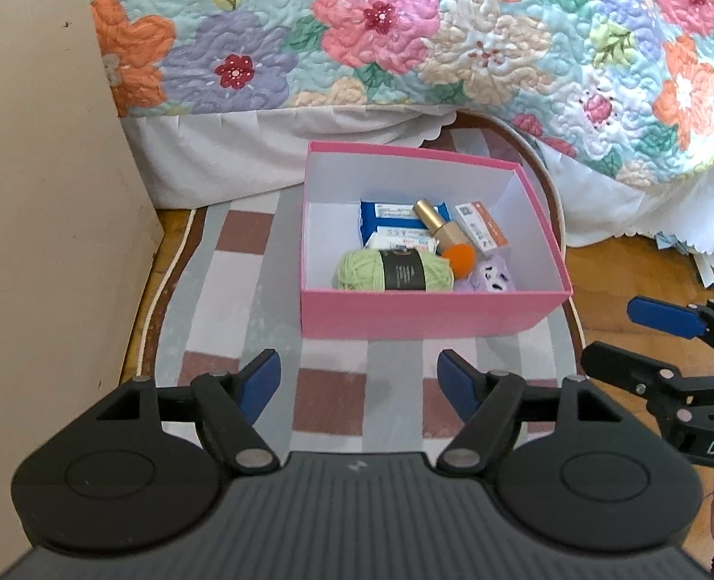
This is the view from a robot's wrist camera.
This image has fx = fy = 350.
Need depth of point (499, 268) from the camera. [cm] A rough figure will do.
42 centimetres
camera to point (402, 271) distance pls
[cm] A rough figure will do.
35 centimetres
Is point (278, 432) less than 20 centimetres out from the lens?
nope
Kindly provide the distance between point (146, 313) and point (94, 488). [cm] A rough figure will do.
38 centimetres
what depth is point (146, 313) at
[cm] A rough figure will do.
36 centimetres
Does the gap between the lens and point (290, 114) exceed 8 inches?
yep
